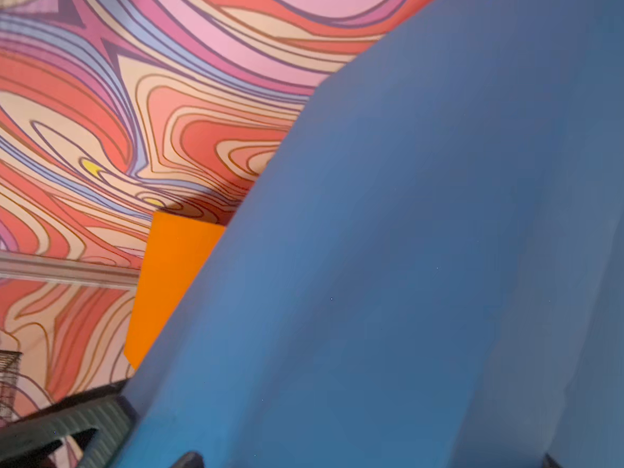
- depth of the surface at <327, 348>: 110mm
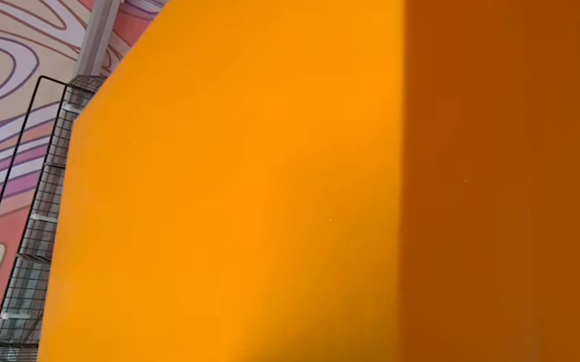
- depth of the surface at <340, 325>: 83mm
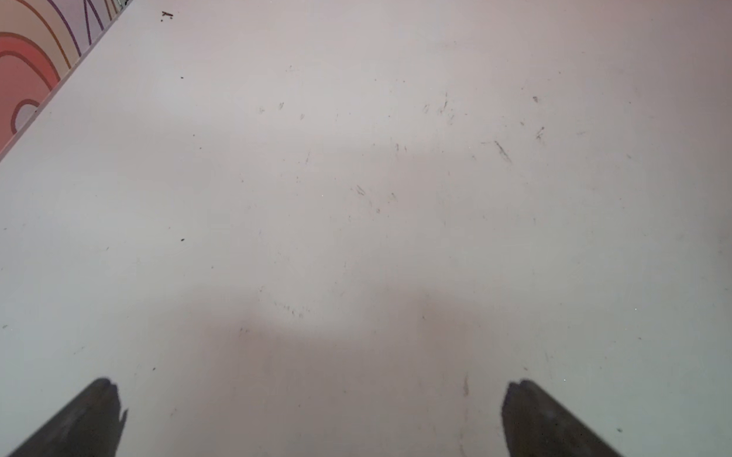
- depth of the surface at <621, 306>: 191mm
